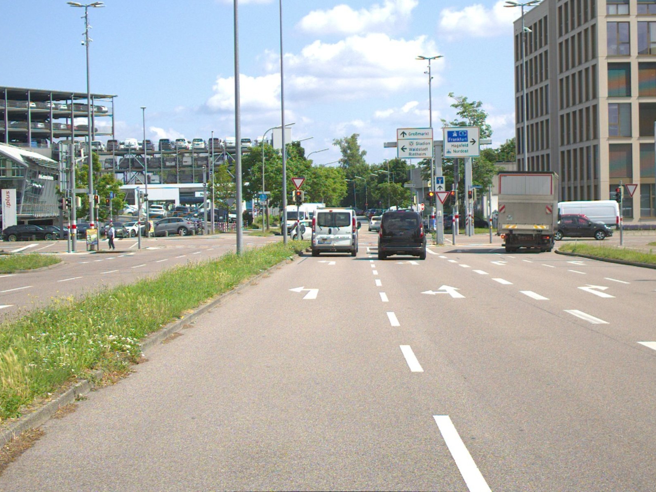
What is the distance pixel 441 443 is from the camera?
31.0 ft

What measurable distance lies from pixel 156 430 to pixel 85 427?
0.61m

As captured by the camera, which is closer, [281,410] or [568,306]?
[281,410]

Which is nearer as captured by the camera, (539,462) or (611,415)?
(539,462)

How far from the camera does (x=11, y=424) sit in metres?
9.62

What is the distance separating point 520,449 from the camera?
9273mm

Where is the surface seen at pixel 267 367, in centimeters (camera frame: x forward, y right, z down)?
(1452, -62, 124)

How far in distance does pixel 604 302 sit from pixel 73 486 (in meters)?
18.3

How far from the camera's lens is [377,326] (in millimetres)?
19930

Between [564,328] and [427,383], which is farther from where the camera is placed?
[564,328]

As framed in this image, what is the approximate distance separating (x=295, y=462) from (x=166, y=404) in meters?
3.03

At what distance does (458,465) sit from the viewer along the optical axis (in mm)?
8816

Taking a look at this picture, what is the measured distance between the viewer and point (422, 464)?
28.8ft

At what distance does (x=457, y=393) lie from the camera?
12.3 m

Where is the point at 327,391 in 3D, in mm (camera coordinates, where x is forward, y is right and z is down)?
(12486, -7, 1283)

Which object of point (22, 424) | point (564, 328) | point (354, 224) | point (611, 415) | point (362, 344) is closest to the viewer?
point (22, 424)

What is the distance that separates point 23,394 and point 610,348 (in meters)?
8.40

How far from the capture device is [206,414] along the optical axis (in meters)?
10.9

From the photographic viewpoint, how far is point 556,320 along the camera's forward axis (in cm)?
2102

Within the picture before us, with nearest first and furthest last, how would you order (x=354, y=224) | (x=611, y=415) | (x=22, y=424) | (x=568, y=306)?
(x=22, y=424) → (x=611, y=415) → (x=568, y=306) → (x=354, y=224)

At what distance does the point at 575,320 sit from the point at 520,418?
34.0ft

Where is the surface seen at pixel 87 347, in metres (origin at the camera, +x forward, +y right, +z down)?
(13.07, -2.24, 0.93)

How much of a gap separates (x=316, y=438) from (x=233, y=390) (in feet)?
9.39
